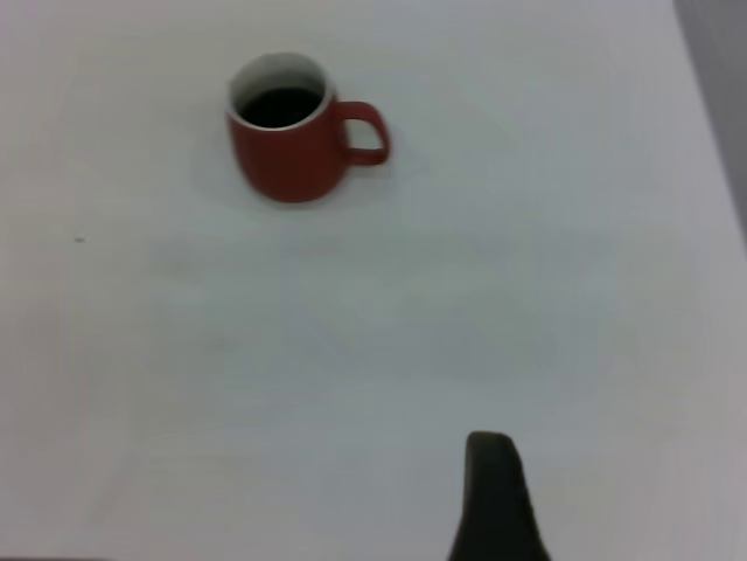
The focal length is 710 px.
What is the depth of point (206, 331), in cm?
46.2
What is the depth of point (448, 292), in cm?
46.8
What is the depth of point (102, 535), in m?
0.411
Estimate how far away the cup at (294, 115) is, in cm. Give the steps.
Physical span: about 10.6 cm
Endpoints: (262, 56), (334, 186)
Span in pixels = sqrt((334 - 262)^2 + (186 - 56)^2) = 149 px
Distance = focal length * physical span / span in pixels = 710 * 10.6 / 149 = 50.5 cm
